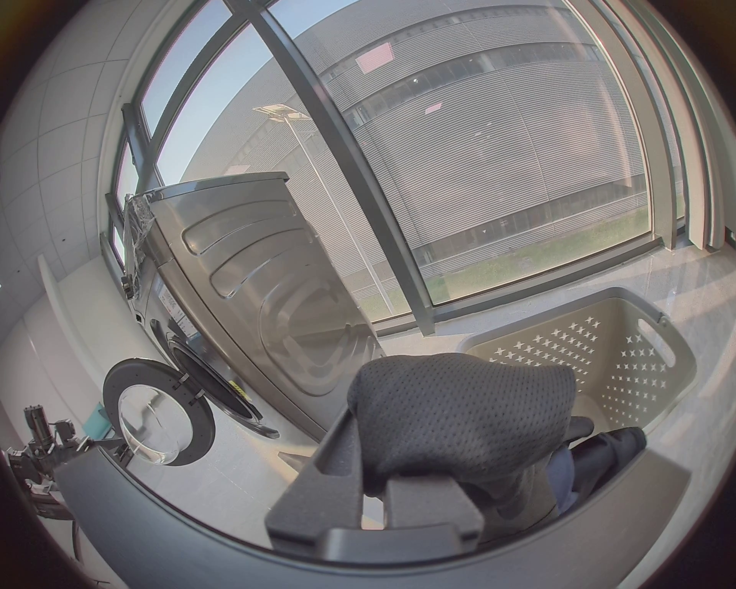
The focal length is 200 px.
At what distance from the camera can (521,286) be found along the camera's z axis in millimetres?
782

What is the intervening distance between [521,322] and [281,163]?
1.061 meters

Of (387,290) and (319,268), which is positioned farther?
(387,290)

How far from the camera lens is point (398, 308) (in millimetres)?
1059

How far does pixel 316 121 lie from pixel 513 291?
107.4 centimetres

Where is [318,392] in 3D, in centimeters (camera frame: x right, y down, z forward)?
(-10.4, 20.5, 38.0)

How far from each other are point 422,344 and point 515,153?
0.910 m

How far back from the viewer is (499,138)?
1.846 feet

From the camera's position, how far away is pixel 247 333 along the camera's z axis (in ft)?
0.957

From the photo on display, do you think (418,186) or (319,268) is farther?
(418,186)

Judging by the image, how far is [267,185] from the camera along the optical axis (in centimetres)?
41.5

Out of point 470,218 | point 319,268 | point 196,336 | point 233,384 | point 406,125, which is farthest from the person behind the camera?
point 470,218

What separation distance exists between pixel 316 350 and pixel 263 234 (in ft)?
0.890

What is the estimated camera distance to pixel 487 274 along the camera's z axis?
0.864 metres

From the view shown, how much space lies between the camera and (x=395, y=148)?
69.7 centimetres

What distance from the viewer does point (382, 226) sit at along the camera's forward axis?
2.397ft

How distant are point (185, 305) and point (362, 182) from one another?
65.2cm

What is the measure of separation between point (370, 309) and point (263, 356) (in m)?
0.839

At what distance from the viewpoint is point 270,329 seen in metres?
0.332

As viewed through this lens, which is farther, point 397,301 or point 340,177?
point 397,301

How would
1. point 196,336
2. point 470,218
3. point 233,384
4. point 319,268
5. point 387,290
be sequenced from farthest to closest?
point 387,290
point 470,218
point 319,268
point 233,384
point 196,336

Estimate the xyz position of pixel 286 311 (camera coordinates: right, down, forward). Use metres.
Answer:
(-0.164, 0.035, 0.376)

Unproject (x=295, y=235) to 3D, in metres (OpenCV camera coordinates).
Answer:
(-0.182, -0.144, 0.464)
